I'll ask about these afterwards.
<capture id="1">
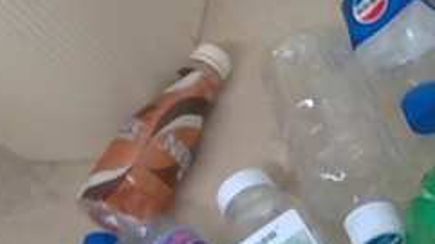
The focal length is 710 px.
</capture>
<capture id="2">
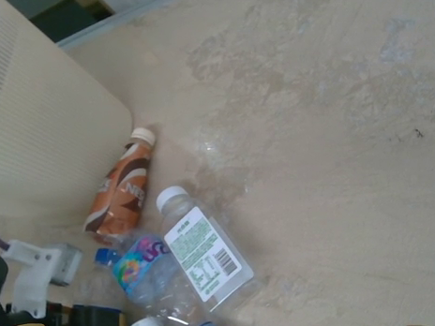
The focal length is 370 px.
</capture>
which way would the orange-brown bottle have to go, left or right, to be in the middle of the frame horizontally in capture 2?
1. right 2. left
1
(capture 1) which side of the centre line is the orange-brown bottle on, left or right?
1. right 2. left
2
